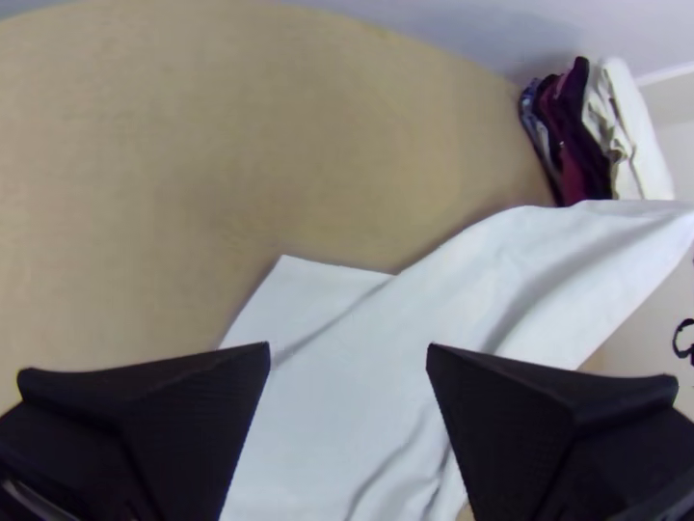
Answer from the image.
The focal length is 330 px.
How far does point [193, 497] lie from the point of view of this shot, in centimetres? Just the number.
5.9
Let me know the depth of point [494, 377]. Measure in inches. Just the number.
2.6
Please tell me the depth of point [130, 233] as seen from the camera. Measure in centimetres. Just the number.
18.2
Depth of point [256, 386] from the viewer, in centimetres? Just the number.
10.2
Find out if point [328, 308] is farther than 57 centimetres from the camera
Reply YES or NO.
NO
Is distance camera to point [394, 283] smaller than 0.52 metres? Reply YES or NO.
YES
